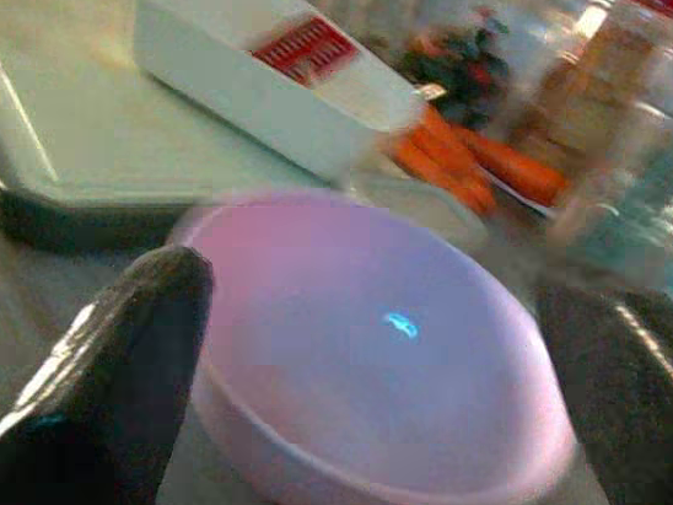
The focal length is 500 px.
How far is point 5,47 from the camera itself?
0.315 m

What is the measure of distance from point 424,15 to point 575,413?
80.4 cm

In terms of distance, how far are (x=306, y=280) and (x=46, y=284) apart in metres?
0.102

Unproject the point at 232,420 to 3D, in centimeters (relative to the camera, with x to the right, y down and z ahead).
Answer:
(-2.5, 4.1, 12.0)

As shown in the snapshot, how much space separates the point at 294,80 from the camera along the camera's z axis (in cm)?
31.7

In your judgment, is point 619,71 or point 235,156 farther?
point 619,71

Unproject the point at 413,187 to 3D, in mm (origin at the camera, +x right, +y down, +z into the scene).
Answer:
(53, -45, 342)

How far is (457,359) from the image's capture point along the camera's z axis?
19.6cm

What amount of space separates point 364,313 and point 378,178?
13.3 cm

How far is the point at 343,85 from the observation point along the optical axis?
1.070 ft

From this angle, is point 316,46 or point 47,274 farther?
point 316,46

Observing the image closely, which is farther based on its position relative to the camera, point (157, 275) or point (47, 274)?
point (47, 274)

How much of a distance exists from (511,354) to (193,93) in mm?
263

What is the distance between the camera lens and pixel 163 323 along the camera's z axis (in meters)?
0.072

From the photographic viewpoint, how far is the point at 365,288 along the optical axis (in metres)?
0.209

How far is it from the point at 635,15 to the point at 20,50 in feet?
1.780

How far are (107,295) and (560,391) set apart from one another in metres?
0.079

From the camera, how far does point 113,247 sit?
22.0cm

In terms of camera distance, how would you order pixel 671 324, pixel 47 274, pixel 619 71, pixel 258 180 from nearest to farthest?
pixel 671 324 < pixel 47 274 < pixel 258 180 < pixel 619 71

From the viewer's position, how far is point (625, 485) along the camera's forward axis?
0.069m

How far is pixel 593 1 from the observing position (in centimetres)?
54.8

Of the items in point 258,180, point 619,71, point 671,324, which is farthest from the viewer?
point 619,71

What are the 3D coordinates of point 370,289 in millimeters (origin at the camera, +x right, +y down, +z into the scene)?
(14, 16, 209)
